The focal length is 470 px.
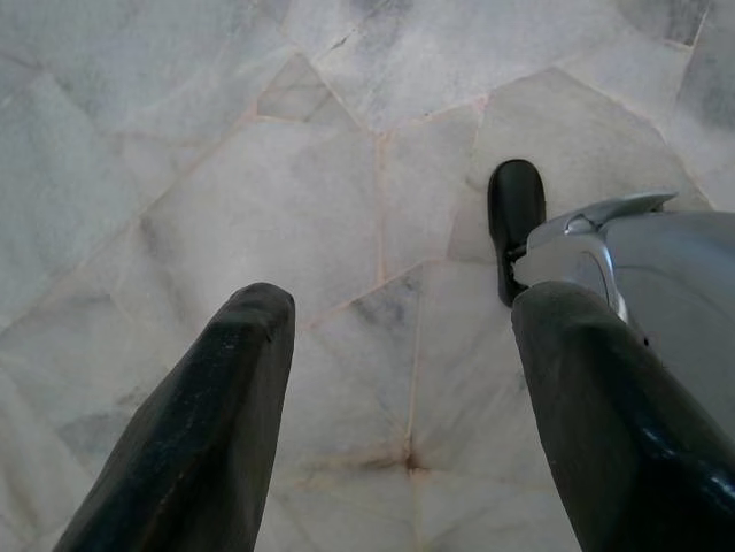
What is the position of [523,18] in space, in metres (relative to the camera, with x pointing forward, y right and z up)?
(0.562, 0.186, 0.312)

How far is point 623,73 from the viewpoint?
56.0 cm

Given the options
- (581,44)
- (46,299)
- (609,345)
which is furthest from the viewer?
(46,299)

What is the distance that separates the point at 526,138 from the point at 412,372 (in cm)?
34.3

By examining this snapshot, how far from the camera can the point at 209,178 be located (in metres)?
0.642

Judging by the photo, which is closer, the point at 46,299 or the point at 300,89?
the point at 300,89

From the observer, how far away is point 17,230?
0.697 meters

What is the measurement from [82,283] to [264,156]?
34.4 centimetres

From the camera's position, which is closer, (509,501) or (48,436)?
(509,501)

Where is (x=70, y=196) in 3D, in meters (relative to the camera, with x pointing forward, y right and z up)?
(0.674, -0.437, 0.116)

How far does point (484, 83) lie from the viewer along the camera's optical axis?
58.0cm

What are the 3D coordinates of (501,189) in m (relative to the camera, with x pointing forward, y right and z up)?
(0.579, 0.163, 0.108)

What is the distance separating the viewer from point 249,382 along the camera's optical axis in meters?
0.064

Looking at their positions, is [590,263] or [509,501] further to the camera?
[509,501]

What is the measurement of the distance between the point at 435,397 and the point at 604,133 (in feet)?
1.333

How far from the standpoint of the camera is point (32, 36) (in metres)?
0.640

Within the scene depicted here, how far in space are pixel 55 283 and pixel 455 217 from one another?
60.2cm

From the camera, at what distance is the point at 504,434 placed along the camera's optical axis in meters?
0.646

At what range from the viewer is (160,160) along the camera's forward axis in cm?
64.6

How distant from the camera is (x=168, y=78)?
62.5 centimetres

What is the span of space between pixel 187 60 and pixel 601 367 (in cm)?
68.7

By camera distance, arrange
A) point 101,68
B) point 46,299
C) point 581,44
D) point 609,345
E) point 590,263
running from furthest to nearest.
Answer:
point 46,299
point 101,68
point 581,44
point 590,263
point 609,345

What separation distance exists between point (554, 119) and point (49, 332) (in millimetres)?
793
